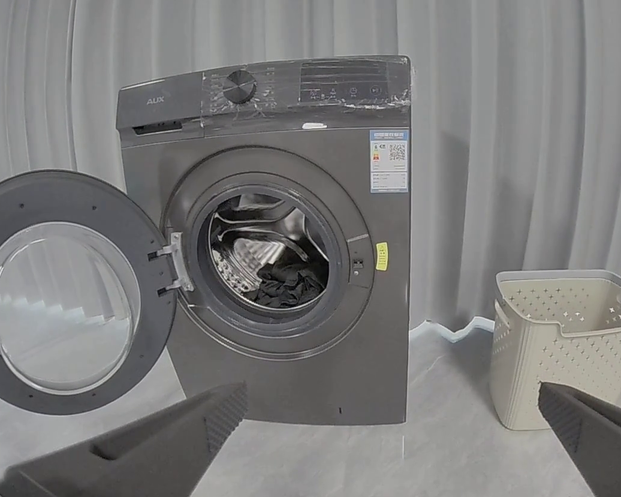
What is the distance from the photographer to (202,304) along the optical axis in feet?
2.30

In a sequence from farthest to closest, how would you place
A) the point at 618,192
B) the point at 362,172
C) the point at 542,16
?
1. the point at 618,192
2. the point at 542,16
3. the point at 362,172

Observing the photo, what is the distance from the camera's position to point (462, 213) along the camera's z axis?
915 mm

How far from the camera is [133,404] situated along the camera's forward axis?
0.89 metres

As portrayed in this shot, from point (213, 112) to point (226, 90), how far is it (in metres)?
0.05

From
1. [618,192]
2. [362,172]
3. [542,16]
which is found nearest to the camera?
[362,172]

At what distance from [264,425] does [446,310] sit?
0.72 metres

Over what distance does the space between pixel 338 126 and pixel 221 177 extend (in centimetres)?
24.3

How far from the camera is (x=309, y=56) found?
89.9 centimetres

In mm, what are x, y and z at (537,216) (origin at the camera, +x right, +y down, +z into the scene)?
(729, -100, 830)

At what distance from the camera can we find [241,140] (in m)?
0.55

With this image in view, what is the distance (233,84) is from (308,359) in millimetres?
571

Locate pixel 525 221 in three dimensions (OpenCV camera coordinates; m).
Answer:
(0.689, -0.083, 0.850)

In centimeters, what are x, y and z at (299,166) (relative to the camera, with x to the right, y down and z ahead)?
(-2.3, -14.6, 54.9)

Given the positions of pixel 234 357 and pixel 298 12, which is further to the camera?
pixel 298 12

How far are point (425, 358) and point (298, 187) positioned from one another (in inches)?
29.00

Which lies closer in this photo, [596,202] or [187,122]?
[187,122]

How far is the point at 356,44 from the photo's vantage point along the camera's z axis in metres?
0.82

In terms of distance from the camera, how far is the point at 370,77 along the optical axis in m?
0.47

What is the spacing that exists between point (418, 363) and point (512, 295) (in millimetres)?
386

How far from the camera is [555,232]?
84.4 centimetres

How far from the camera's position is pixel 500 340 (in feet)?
2.14

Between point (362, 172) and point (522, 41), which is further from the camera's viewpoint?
point (522, 41)
